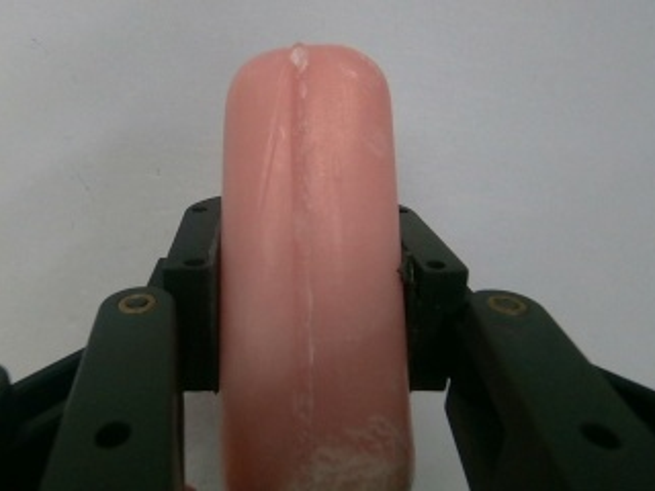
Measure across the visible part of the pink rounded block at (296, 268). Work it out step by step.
Actual size ≈ 3.3 cm
Opposite edges: (221, 272), (397, 265)
Size in the image = √((397 - 221)² + (272 - 265)²) = 176 px
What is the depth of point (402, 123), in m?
0.132
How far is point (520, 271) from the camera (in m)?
0.125
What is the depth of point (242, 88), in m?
0.093
